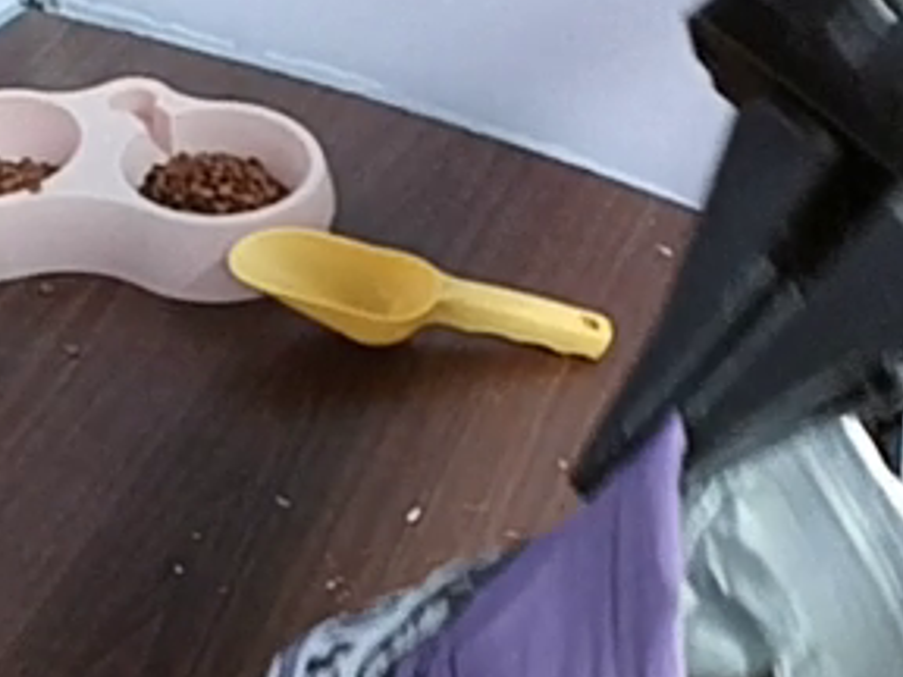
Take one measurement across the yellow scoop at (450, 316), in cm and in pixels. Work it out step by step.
Actual size ≈ 22.9 cm
Edge pixels: (229, 257), (599, 356)
Size in pixels = sqrt((599 - 229)^2 + (356 - 257)^2) = 383 px
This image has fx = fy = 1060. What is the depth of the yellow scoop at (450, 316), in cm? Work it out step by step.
Distance = focal length * actual size / size in pixels = 1060 * 22.9 / 383 = 63.4 cm
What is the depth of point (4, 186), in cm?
63.8
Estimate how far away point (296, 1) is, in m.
0.832
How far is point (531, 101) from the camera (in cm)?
82.1
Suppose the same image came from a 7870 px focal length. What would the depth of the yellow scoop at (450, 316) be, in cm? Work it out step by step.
Distance = focal length * actual size / size in pixels = 7870 * 22.9 / 383 = 470.6 cm
